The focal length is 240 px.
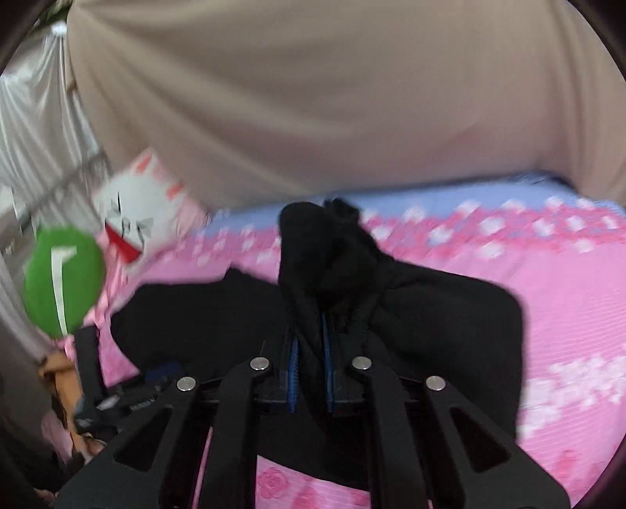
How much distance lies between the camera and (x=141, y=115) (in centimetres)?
44.8

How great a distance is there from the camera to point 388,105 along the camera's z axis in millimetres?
310

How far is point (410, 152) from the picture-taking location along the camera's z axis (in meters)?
0.376

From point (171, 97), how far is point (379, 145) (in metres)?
0.468

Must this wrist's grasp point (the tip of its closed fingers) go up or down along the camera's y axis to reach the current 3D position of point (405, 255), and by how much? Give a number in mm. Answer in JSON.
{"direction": "up", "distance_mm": 37}

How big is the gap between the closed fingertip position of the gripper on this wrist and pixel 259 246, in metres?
0.419

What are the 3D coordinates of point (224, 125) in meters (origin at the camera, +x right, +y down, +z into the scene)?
(-0.183, -0.270, 0.429)

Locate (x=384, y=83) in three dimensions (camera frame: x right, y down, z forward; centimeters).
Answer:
(11.0, -25.9, 28.3)

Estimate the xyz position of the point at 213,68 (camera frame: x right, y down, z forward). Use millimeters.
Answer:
(-182, -347, 319)

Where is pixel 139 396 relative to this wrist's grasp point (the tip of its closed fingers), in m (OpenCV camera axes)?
(-0.179, 0.109, 0.039)

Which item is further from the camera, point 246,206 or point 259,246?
point 246,206

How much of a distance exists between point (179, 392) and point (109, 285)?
2.821 feet

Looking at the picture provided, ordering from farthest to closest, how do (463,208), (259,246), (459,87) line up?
(259,246)
(463,208)
(459,87)

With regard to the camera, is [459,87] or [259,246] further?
[259,246]

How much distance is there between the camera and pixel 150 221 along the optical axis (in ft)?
2.122

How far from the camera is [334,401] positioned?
0.067 meters

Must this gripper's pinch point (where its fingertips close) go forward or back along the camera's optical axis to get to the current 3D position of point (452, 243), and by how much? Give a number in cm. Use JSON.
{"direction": "forward", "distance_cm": 20.4}

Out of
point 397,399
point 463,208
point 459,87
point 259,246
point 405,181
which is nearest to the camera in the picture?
point 397,399

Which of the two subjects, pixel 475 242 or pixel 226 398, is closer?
pixel 226 398

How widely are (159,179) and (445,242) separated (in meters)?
0.814

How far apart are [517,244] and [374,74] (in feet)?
1.114

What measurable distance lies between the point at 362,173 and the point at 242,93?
0.280 metres

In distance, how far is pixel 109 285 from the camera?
0.613m

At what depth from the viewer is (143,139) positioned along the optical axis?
52.7 cm

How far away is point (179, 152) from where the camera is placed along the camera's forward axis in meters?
0.541

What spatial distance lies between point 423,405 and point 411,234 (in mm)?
359

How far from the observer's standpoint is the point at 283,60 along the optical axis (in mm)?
289
